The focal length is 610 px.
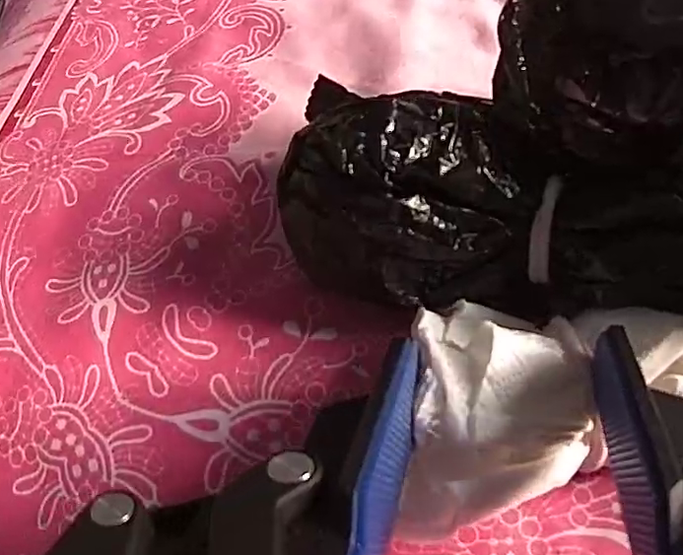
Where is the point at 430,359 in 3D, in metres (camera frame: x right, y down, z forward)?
(0.017, 0.016, 0.115)

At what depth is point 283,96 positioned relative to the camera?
212 millimetres

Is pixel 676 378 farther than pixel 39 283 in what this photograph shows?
No

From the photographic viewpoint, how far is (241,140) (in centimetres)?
20.1

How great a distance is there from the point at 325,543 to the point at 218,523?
14mm

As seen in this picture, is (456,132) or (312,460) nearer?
(312,460)

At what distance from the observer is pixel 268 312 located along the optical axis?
0.159m

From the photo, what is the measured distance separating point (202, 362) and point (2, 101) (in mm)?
177

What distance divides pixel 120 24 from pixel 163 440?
0.209 meters

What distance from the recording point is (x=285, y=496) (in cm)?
7.7

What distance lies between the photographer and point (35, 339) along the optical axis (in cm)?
16.0

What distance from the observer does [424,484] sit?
110 mm

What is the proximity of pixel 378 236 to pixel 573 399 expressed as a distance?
55mm

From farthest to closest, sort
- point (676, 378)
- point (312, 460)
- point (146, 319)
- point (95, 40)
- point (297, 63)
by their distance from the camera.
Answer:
point (95, 40), point (297, 63), point (146, 319), point (676, 378), point (312, 460)

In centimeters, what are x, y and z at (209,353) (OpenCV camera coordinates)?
(-3.4, 2.0, 15.3)

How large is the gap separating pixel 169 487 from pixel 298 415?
0.036m

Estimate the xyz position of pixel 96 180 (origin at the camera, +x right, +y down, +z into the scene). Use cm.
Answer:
(-8.7, -3.0, 19.7)

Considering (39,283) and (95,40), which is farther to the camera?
(95,40)

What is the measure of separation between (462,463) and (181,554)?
0.054 metres

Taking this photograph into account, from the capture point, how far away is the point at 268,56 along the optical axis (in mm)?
229

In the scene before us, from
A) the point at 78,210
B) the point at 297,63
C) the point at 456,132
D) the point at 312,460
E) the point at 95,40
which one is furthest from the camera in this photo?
the point at 95,40

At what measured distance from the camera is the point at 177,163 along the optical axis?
19.7cm

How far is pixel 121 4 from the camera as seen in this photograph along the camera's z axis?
275 mm
